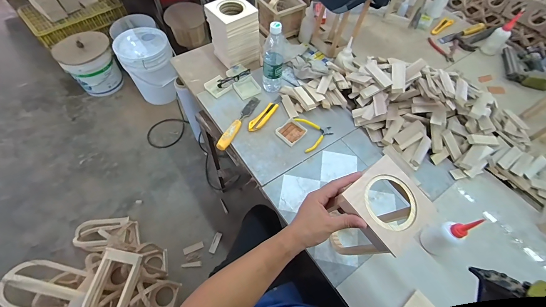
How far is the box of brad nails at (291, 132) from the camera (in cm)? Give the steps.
Edges: (282, 125), (299, 140)
Physical span parallel to the image plane ≈ 7.0 cm
Apparent span = √((299 − 282)² + (140 − 125)²) = 23 px
Focal length ≈ 260 px
Depth = focal length × physical span / apparent span = 260 × 7.0 / 23 = 79.1 cm
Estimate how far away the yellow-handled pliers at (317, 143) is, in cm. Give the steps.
Edges: (296, 117), (308, 153)
Physical span parallel to the image plane ≈ 11.5 cm
Apparent span = √((308 − 296)² + (153 − 117)²) = 38 px
Depth = focal length × physical span / apparent span = 260 × 11.5 / 38 = 78.7 cm
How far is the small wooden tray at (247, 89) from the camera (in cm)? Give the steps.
Edges: (237, 93), (257, 82)
Physical span parallel to the image plane ≈ 8.0 cm
Apparent span = √((257 − 237)² + (93 − 82)²) = 23 px
Depth = focal length × physical span / apparent span = 260 × 8.0 / 23 = 90.4 cm
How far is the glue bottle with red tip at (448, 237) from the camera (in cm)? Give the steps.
Edges: (422, 247), (485, 219)
Physical span parallel to the image plane ≈ 15.7 cm
Apparent span = √((485 − 422)² + (247 − 219)²) = 69 px
Depth = focal length × physical span / apparent span = 260 × 15.7 / 69 = 59.2 cm
